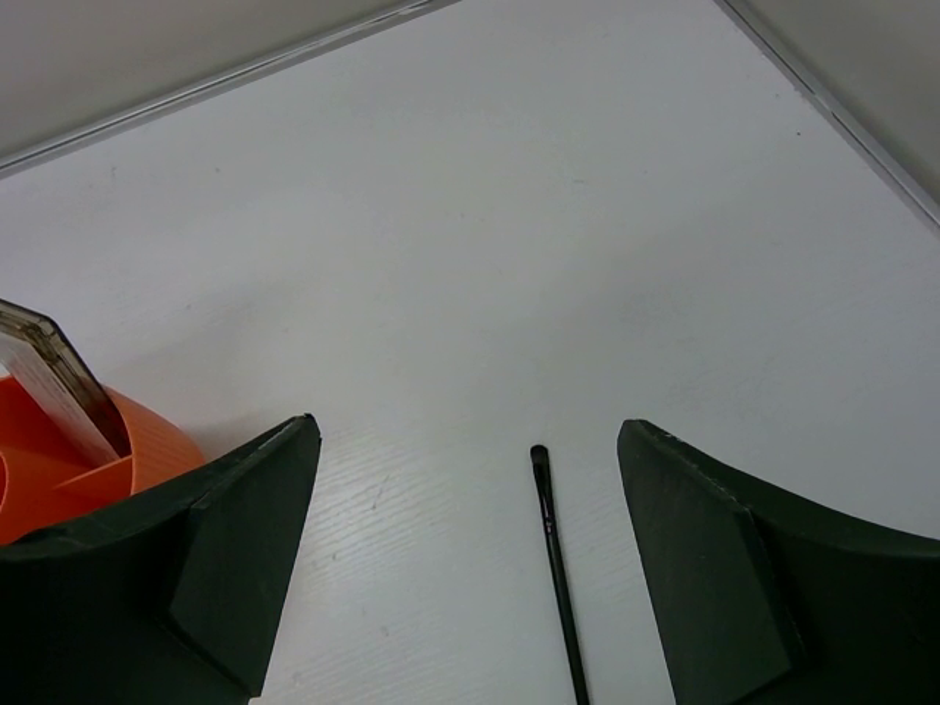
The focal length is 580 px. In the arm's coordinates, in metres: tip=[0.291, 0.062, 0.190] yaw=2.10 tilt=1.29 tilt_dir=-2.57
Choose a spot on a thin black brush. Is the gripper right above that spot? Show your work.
Thin black brush: pixel (555, 572)
Where the gripper would land: (522, 532)
Error right in the image ≈ 0.018 m
Error up in the image ≈ -0.021 m
Image right, in the arm's axes = (cos(yaw), sin(yaw)) = (cos(2.10), sin(2.10)) = (-0.505, 0.863)
Image up, in the arm's axes = (-sin(yaw), cos(yaw)) = (-0.863, -0.505)
Move = error right × image right + error up × image up = 0.018 × (-0.505, 0.863) + (-0.021) × (-0.863, -0.505) = (0.009, 0.026) m
Target = tip + move = (0.291, 0.062) + (0.009, 0.026) = (0.300, 0.088) m
Distance to move = √(0.009² + 0.026²) = 0.028 m
Lined up (within 0.02 m)? 0.028 ≥ 0.02, so no
